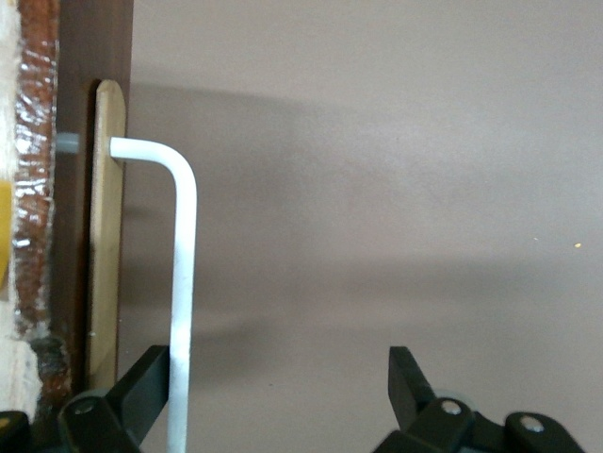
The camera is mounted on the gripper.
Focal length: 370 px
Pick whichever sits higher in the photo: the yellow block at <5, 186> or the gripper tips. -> The yellow block at <5, 186>
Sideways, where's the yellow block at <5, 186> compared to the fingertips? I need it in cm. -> Left by 7.9 cm
